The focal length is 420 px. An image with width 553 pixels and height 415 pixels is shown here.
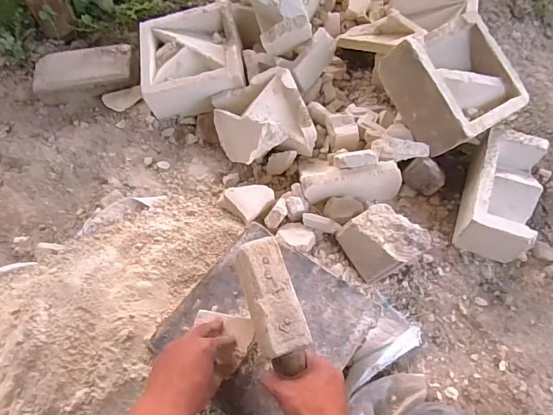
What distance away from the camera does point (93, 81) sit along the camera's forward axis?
0.905 metres

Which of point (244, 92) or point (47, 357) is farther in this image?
point (244, 92)

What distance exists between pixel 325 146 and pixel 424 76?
0.718ft

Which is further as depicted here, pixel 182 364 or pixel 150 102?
pixel 150 102

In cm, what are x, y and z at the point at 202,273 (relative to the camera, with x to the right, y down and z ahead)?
(-11.7, 10.5, 67.1)

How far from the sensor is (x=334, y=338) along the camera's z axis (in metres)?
0.592

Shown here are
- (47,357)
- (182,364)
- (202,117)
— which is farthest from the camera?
(202,117)

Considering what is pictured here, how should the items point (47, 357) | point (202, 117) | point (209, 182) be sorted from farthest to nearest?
point (202, 117) → point (209, 182) → point (47, 357)

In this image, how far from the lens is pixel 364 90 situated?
922mm

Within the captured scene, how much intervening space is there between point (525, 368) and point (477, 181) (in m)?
0.293

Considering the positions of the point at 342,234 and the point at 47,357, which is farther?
the point at 342,234

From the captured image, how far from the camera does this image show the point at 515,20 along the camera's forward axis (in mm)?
960

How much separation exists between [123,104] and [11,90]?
28.5 centimetres

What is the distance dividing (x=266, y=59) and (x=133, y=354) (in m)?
0.614

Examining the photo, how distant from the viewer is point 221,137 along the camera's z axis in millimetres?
807

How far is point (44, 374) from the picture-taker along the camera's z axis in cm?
57.8

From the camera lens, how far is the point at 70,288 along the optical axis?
2.082 feet

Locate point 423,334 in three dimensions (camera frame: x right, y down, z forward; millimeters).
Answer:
(232, 201, 666)

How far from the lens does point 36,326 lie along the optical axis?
2.013 ft

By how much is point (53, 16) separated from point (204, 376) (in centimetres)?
89.4

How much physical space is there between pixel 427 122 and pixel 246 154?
0.321 m

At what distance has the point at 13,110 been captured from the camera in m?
0.925

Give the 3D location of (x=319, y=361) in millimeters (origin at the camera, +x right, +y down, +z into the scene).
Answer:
(52, 184, 503)
